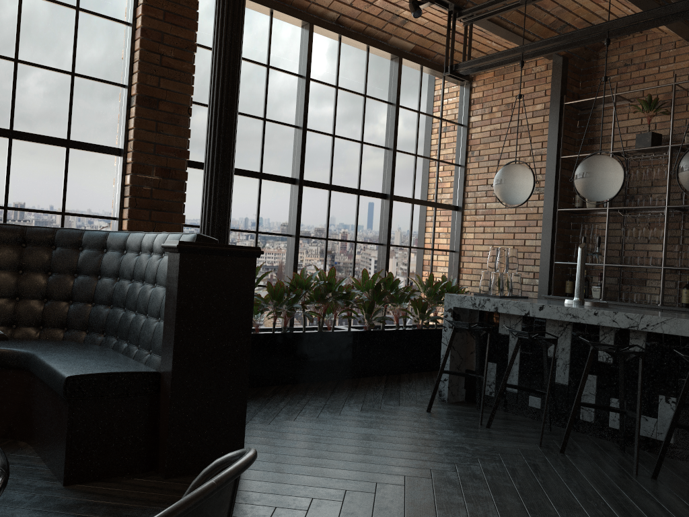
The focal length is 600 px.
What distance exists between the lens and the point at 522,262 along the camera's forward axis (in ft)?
22.0

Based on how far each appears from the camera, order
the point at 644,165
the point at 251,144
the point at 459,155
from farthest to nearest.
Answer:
1. the point at 459,155
2. the point at 644,165
3. the point at 251,144

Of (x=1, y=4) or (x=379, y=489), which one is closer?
(x=379, y=489)

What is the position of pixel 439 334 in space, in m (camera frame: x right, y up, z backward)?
(1.02, -0.82, -6.45)

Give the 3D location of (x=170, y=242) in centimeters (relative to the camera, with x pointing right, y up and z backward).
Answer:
(-86, 8, -294)

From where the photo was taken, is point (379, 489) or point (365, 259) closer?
point (379, 489)

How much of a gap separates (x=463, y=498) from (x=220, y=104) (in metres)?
2.79

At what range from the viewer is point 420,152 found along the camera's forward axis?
7003 mm

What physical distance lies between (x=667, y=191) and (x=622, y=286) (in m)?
1.12

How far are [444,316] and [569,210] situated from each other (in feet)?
7.45

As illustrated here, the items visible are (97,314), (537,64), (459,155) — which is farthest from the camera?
(459,155)

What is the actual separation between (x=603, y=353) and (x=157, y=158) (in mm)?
3679

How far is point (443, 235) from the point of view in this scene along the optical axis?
24.0 ft

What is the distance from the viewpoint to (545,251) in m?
6.47

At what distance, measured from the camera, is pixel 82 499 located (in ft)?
8.50

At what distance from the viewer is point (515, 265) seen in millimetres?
5032

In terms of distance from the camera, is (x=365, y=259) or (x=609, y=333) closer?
(x=609, y=333)

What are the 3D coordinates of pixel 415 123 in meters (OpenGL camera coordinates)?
(0.83, 1.57, -6.94)

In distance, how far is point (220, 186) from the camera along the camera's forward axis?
3939mm

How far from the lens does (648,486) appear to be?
127 inches

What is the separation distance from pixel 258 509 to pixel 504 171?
3.35 metres

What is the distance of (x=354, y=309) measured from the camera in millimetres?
6456

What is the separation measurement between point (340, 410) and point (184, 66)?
3048 mm
